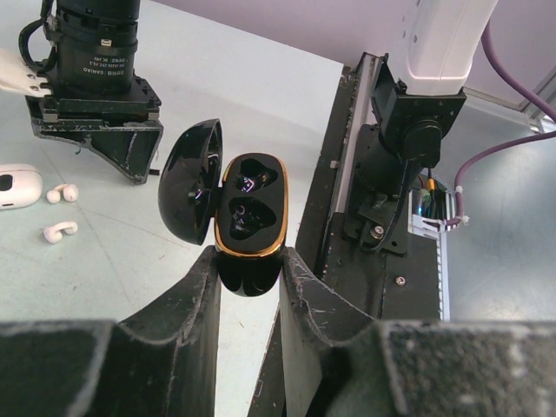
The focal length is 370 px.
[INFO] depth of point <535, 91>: 64 cm
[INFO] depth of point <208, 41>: 58 cm
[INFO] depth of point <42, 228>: 33 cm
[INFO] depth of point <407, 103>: 33 cm
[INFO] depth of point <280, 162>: 14 cm
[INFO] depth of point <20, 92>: 26 cm
